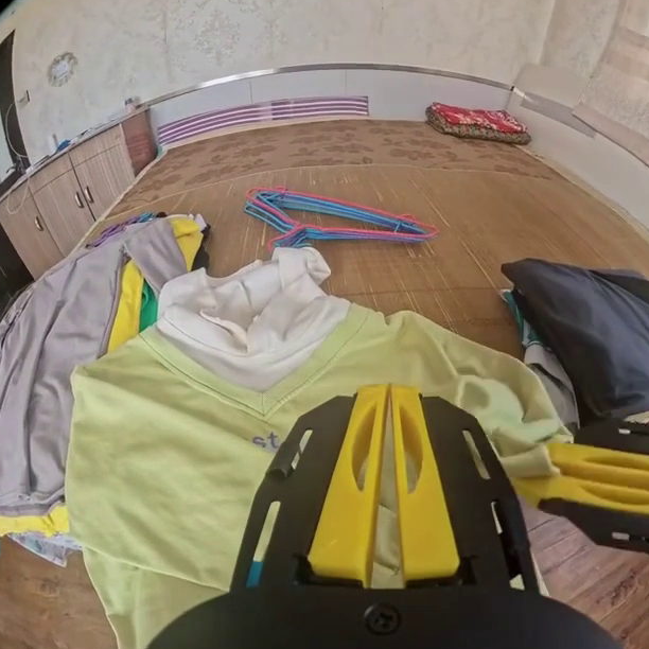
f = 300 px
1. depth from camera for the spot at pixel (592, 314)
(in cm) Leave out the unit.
35.7
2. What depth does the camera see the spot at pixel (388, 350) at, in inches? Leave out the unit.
18.9
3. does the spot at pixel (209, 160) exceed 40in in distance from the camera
yes
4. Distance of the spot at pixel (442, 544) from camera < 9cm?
yes
